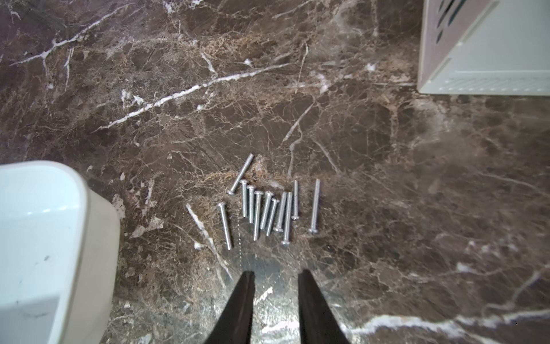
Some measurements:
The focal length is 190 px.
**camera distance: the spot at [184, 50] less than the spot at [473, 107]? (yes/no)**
no

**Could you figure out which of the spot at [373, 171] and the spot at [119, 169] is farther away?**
the spot at [119, 169]

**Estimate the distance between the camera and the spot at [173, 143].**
225 mm

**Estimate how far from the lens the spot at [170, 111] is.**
233 mm

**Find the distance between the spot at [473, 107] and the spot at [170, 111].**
294 mm

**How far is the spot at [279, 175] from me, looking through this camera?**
186 mm

